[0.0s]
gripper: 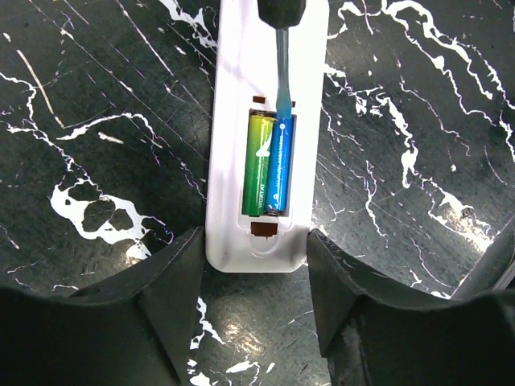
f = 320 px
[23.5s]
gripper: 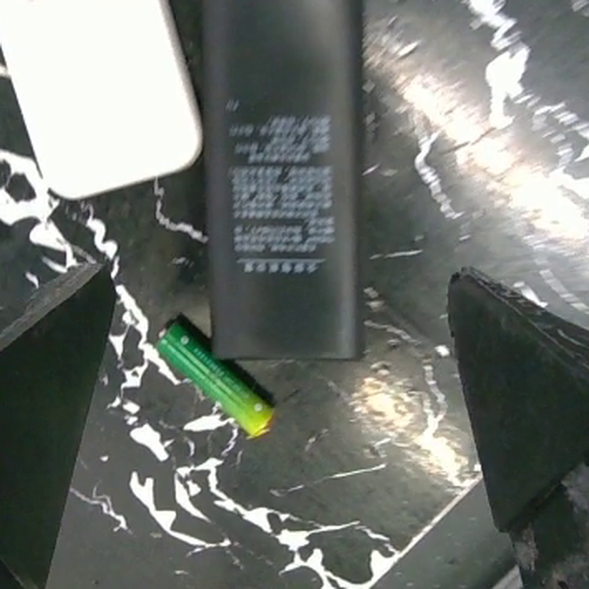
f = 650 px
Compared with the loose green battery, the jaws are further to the right in the image.
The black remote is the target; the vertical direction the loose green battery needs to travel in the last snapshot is up.
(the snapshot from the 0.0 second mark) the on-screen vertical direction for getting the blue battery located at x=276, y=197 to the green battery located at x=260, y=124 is up
